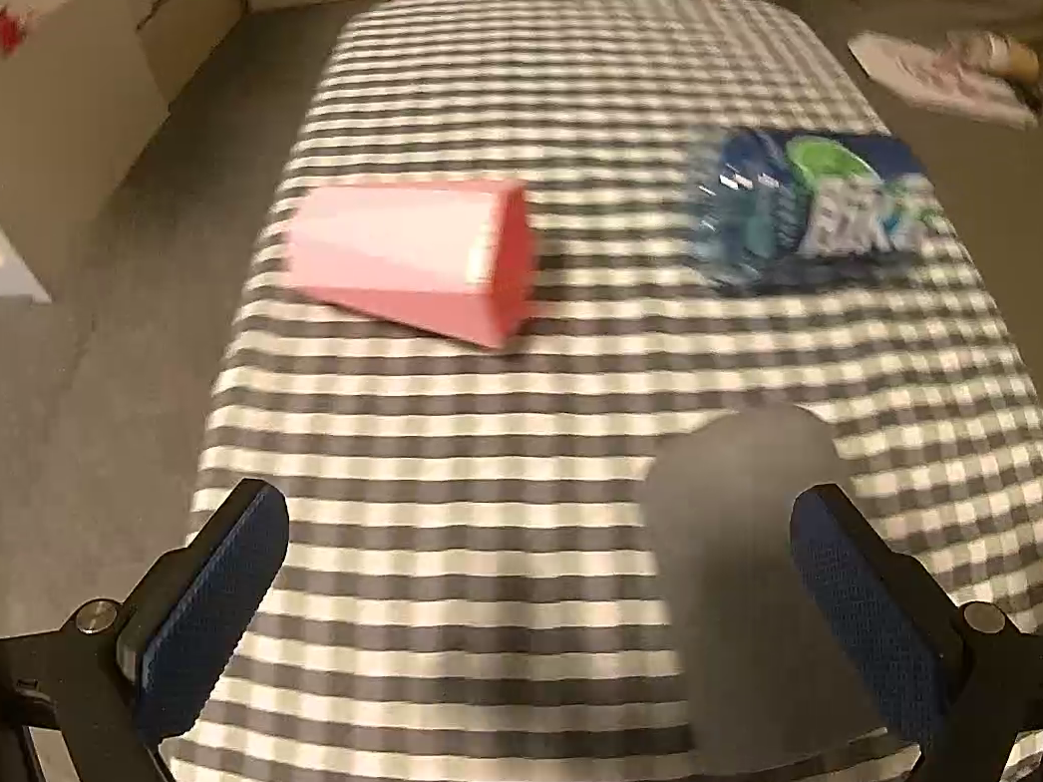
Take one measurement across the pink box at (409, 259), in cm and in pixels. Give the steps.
True size ≈ 5.8 cm
Opposite edges: (409, 181), (409, 326)
Apparent size = 326 - 181 = 145 px
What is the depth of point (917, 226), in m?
0.243
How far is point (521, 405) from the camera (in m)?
0.246
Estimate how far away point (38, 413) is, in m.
0.789
